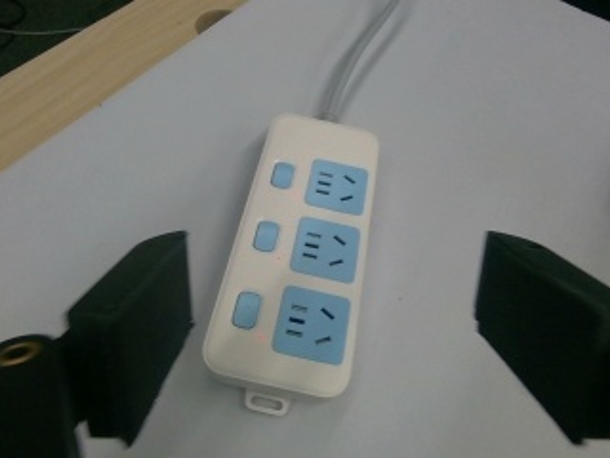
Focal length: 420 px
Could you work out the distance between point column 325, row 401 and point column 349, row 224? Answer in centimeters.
9.5 cm or so.
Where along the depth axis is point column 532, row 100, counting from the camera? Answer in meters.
The camera is 0.347 m from point column 532, row 100.
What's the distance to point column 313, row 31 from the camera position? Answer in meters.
Estimated at 0.356 m.
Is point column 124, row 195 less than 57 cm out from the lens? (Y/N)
Y
